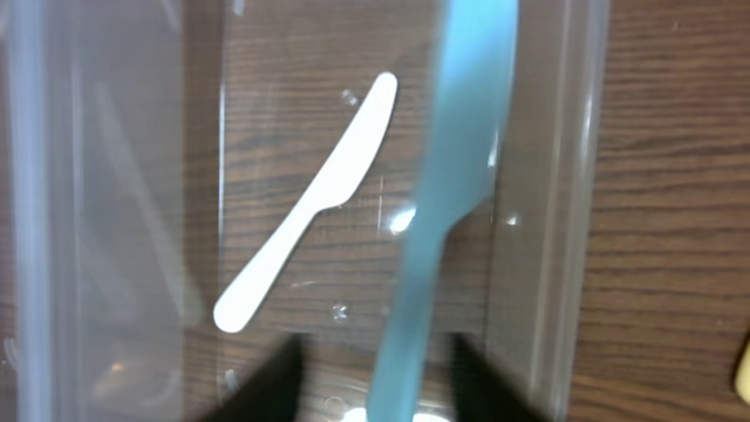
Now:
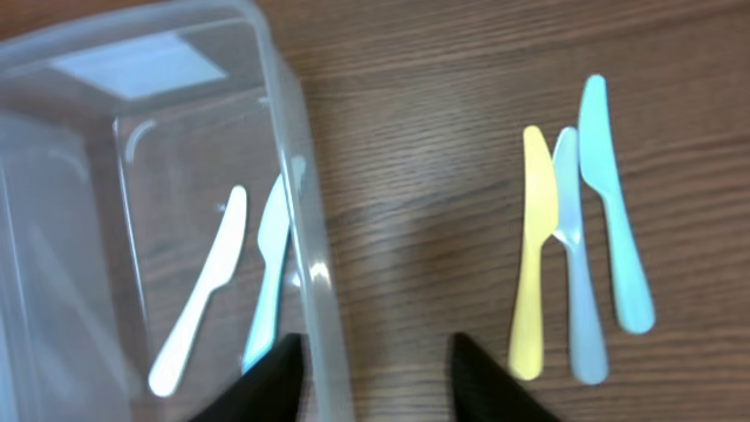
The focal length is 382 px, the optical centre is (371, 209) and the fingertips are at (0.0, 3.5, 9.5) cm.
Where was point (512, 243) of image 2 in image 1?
out of view
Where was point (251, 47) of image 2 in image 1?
out of view
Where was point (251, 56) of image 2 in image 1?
out of view
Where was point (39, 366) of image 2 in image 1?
[83, 258]
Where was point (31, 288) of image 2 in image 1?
[87, 160]
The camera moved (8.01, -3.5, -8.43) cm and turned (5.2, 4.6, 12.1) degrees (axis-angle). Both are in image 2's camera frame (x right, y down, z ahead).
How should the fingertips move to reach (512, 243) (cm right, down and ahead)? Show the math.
Match in image 1: out of view, so can't triangulate
Estimated depth: about 26.7 cm
Right of the camera = (x - centre x) * depth / focal length = (512 - 371) * 26.7 / 382 = 9.9 cm
Down from the camera = (y - centre y) * depth / focal length = (243 - 209) * 26.7 / 382 = 2.4 cm
Offset = (right, down, depth) - fingertips = (9.9, 2.4, 26.7) - (0.0, 3.5, 9.5) = (9.9, -1.1, 17.2) cm
Between the fingers? no
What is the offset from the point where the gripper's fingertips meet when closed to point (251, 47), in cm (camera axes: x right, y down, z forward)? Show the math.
Match in image 1: out of view, so can't triangulate
Estimated depth: about 22.3 cm
Right of the camera: about -7.1 cm
Down from the camera: about -9.6 cm
Offset = (right, down, depth) - fingertips = (-7.1, -9.6, 22.3) - (0.0, 3.5, 9.5) = (-7.1, -13.1, 12.8) cm
Between the fingers? no
